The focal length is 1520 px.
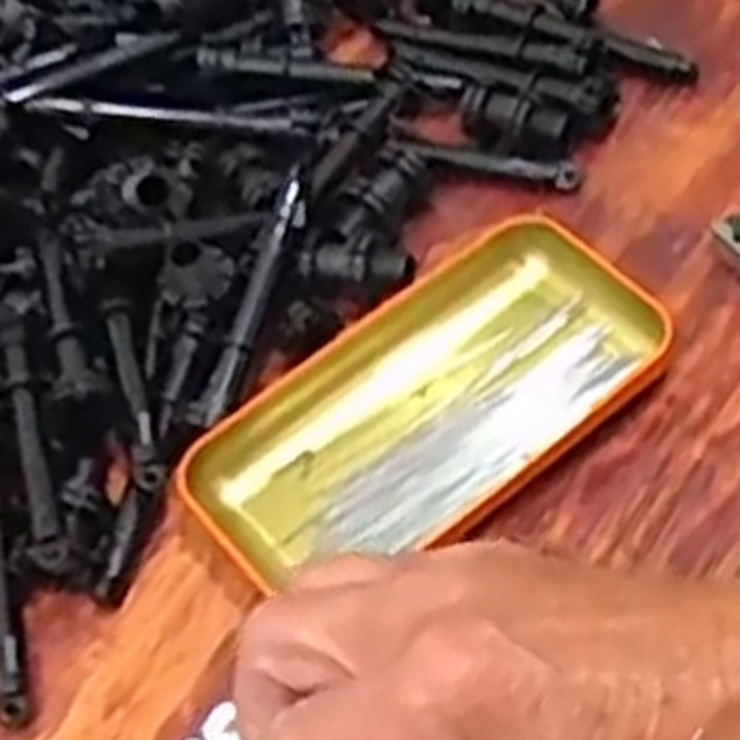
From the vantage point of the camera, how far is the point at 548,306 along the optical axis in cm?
48.2

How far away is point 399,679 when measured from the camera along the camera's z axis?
345 millimetres

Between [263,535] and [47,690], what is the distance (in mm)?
74

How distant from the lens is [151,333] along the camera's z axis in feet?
1.635

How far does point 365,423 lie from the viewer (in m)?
0.478

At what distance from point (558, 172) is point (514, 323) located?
64 millimetres

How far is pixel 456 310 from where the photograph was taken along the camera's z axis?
489 millimetres

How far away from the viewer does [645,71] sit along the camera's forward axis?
0.543 meters

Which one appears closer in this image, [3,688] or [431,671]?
[431,671]

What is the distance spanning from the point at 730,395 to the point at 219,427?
155 mm

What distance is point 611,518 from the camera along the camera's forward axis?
1.434 ft

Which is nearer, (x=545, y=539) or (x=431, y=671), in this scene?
(x=431, y=671)

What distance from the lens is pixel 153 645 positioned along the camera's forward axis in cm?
44.7

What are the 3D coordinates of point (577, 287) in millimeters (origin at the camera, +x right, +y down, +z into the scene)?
(66, -26, 480)

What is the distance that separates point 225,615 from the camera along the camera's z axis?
1.475 feet

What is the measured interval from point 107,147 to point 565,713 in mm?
289

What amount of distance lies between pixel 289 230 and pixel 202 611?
0.125m

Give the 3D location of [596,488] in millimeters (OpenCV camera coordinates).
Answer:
(67, 35, 445)

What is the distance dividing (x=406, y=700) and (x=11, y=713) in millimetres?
147

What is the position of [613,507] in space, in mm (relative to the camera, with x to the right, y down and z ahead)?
(71, 40, 439)
